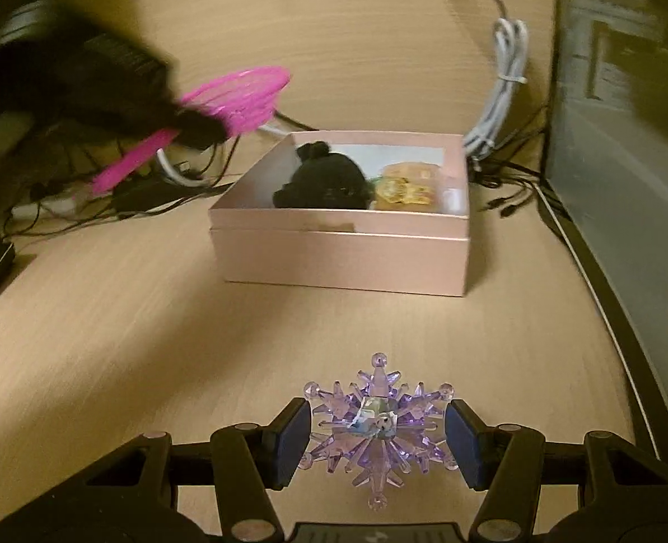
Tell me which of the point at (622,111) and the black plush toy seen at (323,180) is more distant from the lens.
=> the black plush toy seen at (323,180)
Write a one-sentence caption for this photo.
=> A black gripper holds a spiky purple ornament above a wooden surface, with a pink box of small items behind it.
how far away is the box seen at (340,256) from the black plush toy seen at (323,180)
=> 8.0 cm
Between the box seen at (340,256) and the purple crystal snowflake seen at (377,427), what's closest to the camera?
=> the purple crystal snowflake
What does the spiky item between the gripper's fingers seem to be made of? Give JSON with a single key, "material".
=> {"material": "clear plastic or acrylic"}
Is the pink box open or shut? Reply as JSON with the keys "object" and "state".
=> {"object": "pink box", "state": "open"}
